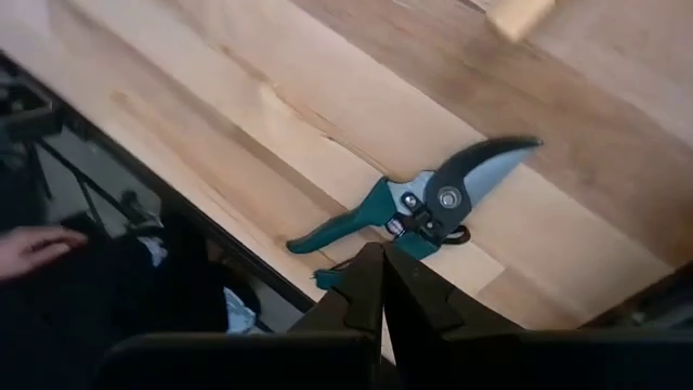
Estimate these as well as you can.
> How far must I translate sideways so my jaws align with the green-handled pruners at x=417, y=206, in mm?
right 25 mm
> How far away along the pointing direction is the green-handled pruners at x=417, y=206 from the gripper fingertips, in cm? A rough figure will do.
8 cm
